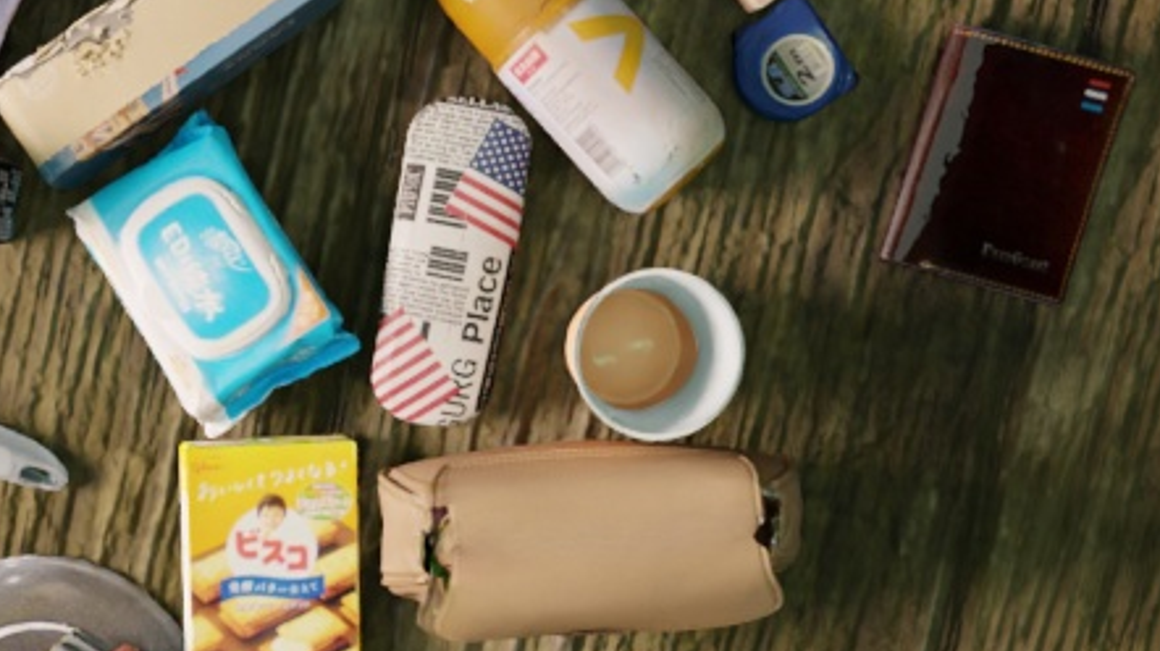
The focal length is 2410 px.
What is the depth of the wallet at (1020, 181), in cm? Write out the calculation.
Endpoints: (1043, 47), (968, 281)
Real size: about 12.2 cm
Apparent size = sqrt((1043 - 968)^2 + (281 - 47)^2) = 246 px
Distance from the camera = focal length * real size / apparent size = 2410 * 12.2 / 246 = 119.5 cm
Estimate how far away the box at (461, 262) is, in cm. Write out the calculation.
Endpoints: (474, 100), (426, 426)
Real size: about 16.4 cm
Apparent size = sqrt((474 - 426)^2 + (426 - 100)^2) = 330 px
Distance from the camera = focal length * real size / apparent size = 2410 * 16.4 / 330 = 119.8 cm
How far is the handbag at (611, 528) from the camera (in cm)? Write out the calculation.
Endpoints: (380, 550), (792, 528)
Real size: about 19.8 cm
Apparent size = sqrt((792 - 380)^2 + (550 - 528)^2) = 413 px
Distance from the camera = focal length * real size / apparent size = 2410 * 19.8 / 413 = 115.5 cm
